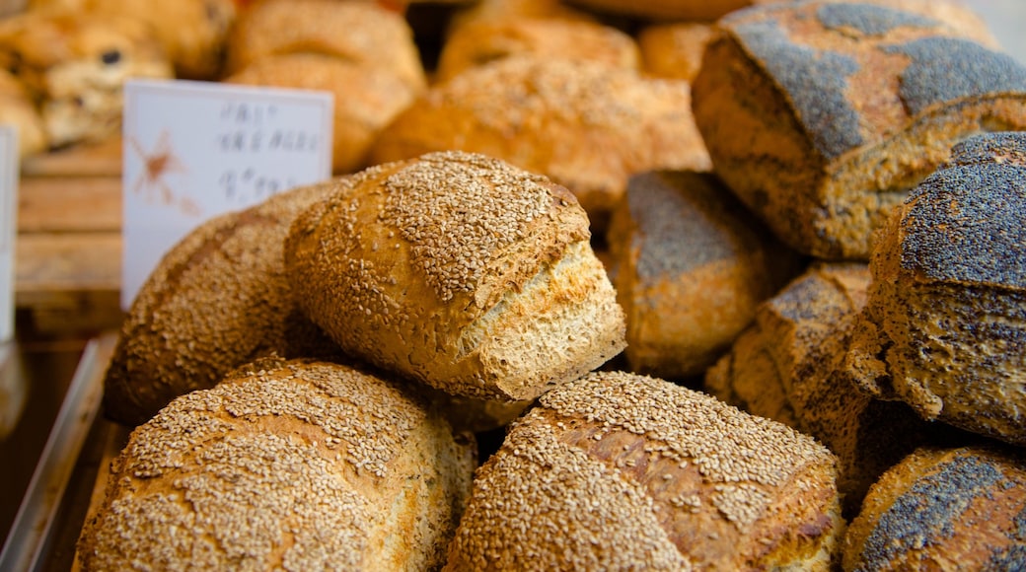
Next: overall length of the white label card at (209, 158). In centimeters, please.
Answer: I'd put the white label card at (209, 158) at 15 centimetres.
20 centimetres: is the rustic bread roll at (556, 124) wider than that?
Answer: No
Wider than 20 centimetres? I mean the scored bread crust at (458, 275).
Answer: No
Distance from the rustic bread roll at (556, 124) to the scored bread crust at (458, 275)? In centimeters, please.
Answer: Around 28 centimetres, point to point.
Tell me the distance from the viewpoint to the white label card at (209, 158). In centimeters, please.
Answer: The white label card at (209, 158) sits about 73 centimetres away.
